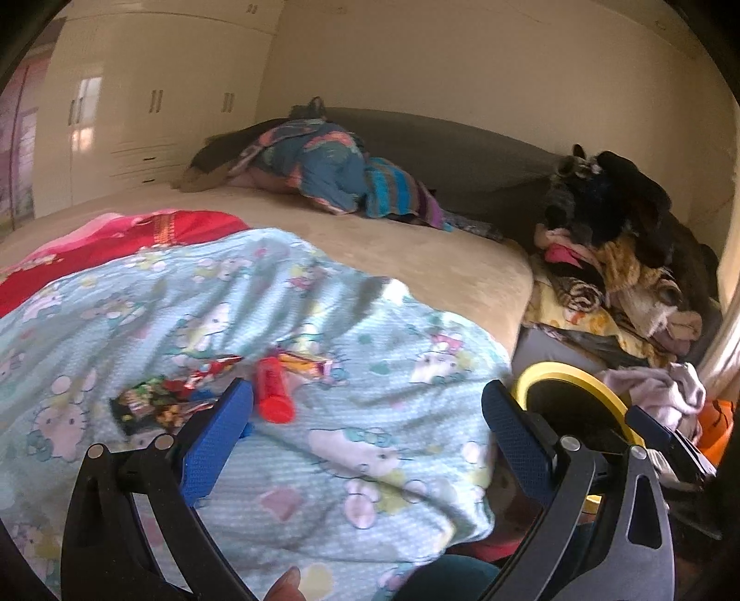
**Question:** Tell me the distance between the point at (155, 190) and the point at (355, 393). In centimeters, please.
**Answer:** 165.5

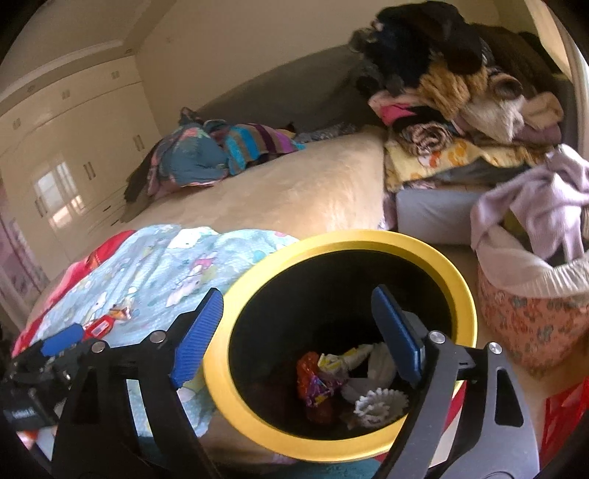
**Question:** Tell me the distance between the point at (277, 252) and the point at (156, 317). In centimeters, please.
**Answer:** 21.9

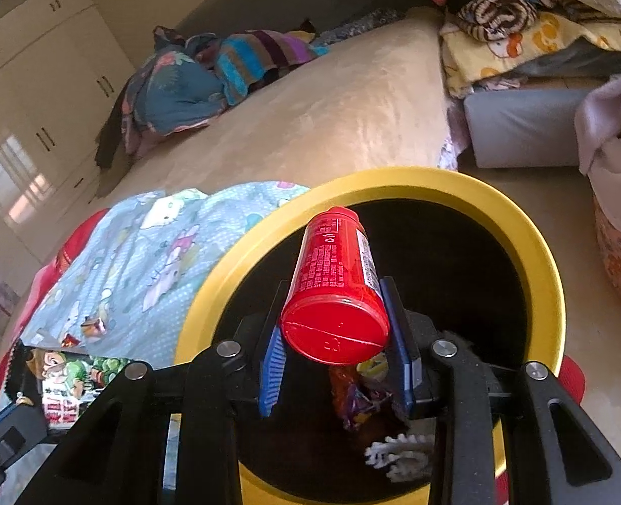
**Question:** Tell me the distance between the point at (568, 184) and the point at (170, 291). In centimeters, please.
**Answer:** 92.3

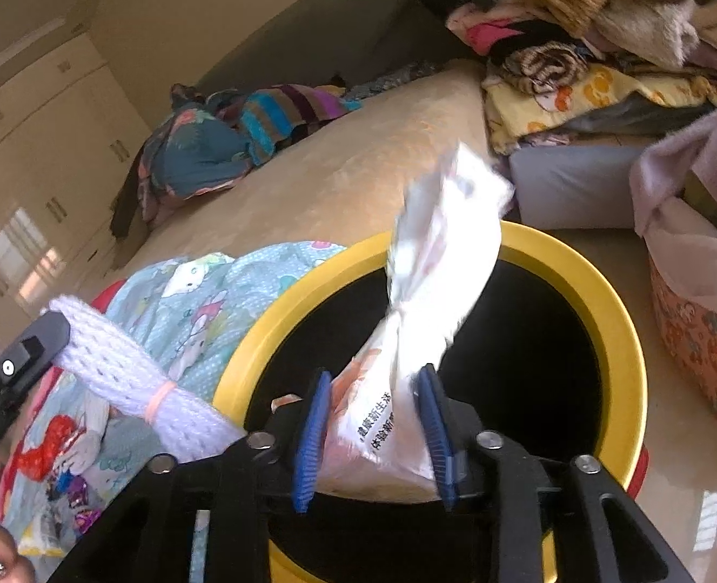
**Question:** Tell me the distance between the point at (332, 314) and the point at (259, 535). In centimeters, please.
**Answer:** 22.3

